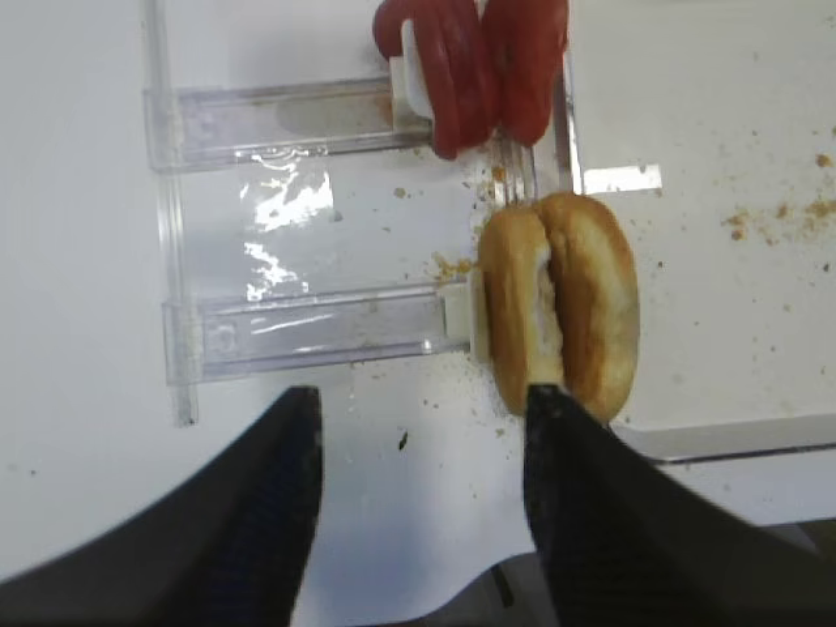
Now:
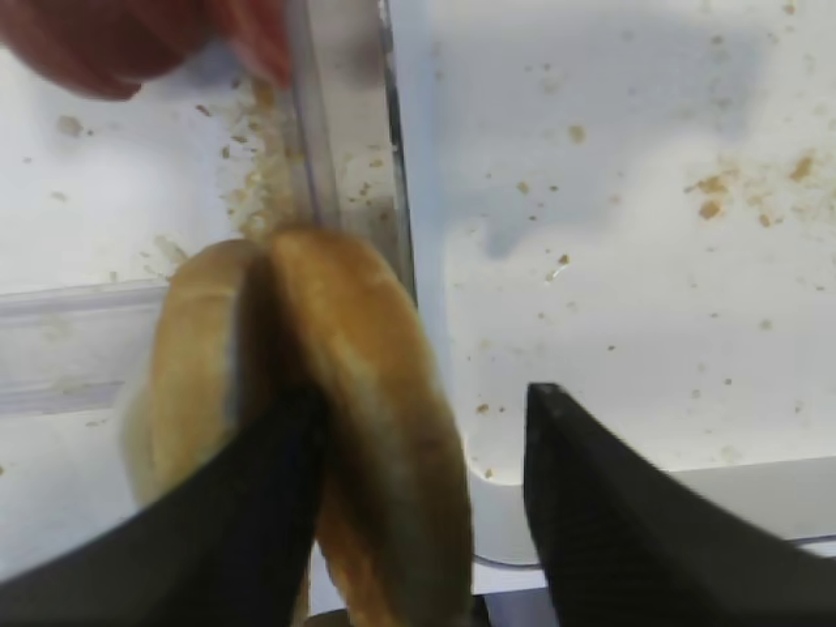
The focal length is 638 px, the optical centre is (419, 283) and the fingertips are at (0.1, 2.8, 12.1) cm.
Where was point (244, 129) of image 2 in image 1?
[485, 194]
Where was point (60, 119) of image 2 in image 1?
[396, 189]
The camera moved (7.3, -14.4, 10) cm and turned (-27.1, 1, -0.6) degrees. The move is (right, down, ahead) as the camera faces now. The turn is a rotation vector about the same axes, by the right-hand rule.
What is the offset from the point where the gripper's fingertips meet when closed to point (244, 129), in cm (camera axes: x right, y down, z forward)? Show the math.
Match in image 1: (485, 194)
Lens distortion: small
Without the rotation = (485, 194) rotated by (27.1, -1, 0.6) degrees = (489, -163)
Disparity in y = -163 - 129 = -292 px
Pixels from centre = -163 - 283 = -446 px
Depth = (focal length × move down - pixels from centre × move ahead) / disparity = (638 × (-14.4) - (-446) × 10) / (-292) = (-9187.2 - (-4460)) / (-292) = -4727.2 / (-292) = 16.2 cm
Right of the camera = (x - centre x) × depth / focal length = (244 - 419) × 16.2 / 638 = -4.4 cm
Down from the camera = (y - centre y) × depth / focal length = (129 - 283) × 16.2 / 638 = -3.9 cm
From the fingertips = (right, down, depth) - fingertips = (-4.4, -3.9, 16.2) - (0.1, 2.8, 12.1) = (-4.5, -6.7, 4.1) cm
Between the fingers? no
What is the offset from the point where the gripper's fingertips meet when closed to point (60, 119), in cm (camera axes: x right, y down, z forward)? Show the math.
Match in image 1: (396, 189)
Lens distortion: small
Without the rotation = (396, 189) rotated by (27.1, -1, 0.6) degrees = (381, -172)
Disparity in x = 381 - 60 = 321 px
Pixels from centre = 381 - 419 = -38 px
Depth = (focal length × move right - pixels from centre × move ahead) / disparity = (638 × 7.3 - (-38) × 10) / 321 = (4657.4 - (-380)) / 321 = 5037.4 / 321 = 15.7 cm
Right of the camera = (x - centre x) × depth / focal length = (60 - 419) × 15.7 / 638 = -8.8 cm
Down from the camera = (y - centre y) × depth / focal length = (119 - 283) × 15.7 / 638 = -4.0 cm
From the fingertips = (right, down, depth) - fingertips = (-8.8, -4.0, 15.7) - (0.1, 2.8, 12.1) = (-8.9, -6.8, 3.6) cm
Between the fingers? no
